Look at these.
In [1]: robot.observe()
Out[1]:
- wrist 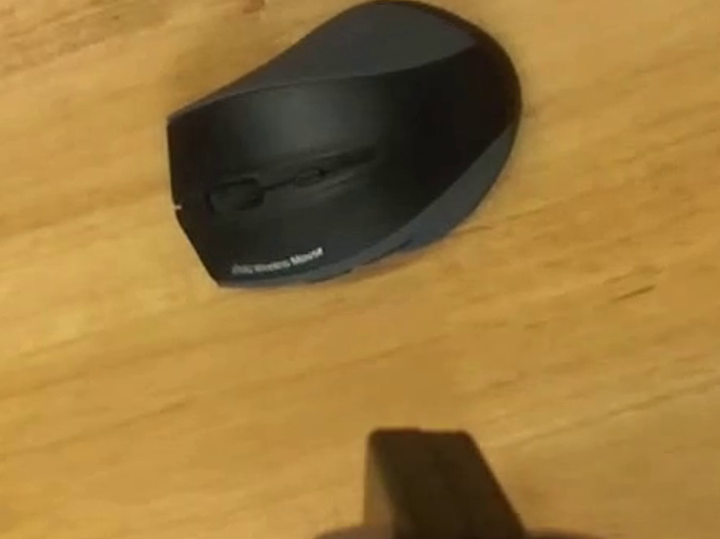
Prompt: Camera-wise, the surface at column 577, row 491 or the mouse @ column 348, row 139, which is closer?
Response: the mouse @ column 348, row 139

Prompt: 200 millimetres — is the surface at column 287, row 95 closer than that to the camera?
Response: no

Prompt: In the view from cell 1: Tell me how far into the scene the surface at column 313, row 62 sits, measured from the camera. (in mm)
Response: 330 millimetres

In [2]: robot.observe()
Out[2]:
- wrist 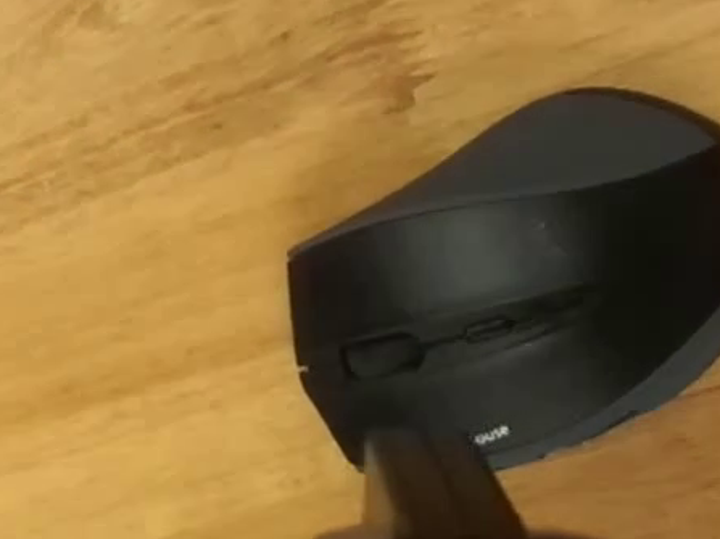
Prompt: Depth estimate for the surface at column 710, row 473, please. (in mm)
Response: 278 millimetres

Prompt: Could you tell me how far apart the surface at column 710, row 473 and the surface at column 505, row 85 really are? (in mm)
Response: 99 millimetres

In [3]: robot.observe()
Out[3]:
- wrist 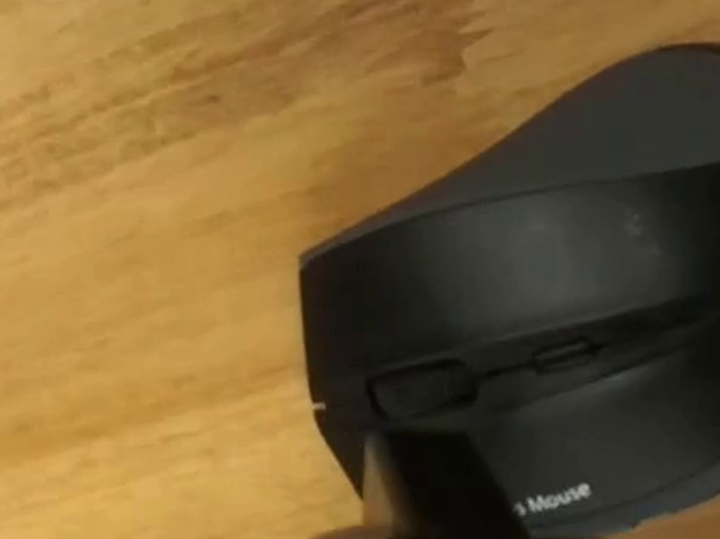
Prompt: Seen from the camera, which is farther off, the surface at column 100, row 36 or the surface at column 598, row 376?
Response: the surface at column 100, row 36

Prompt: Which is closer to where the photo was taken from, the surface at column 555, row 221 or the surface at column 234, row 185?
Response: the surface at column 555, row 221

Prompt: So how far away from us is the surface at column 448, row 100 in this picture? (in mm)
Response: 211 millimetres

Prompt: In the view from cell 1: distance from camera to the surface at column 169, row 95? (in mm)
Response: 352 millimetres

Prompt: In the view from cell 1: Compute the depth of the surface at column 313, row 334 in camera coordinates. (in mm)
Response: 372 millimetres

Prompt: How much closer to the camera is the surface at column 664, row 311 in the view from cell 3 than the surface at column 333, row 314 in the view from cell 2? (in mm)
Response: 69 millimetres

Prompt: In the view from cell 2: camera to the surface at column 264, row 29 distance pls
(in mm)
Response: 264 millimetres

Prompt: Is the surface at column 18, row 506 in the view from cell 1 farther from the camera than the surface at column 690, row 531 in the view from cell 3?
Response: yes

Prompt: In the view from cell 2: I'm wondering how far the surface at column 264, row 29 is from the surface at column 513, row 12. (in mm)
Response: 53 millimetres

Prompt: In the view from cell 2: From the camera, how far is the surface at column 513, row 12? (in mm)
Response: 264 millimetres

